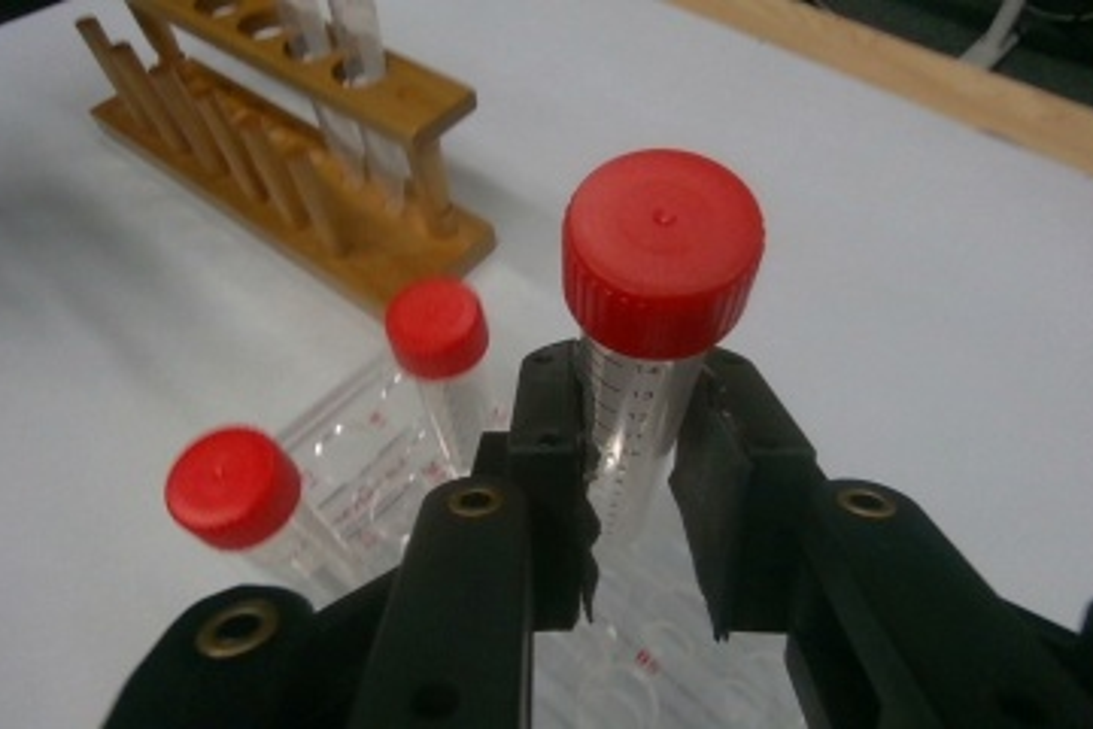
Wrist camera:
- true width of the wide red screw cap located at (435, 323): 19 mm
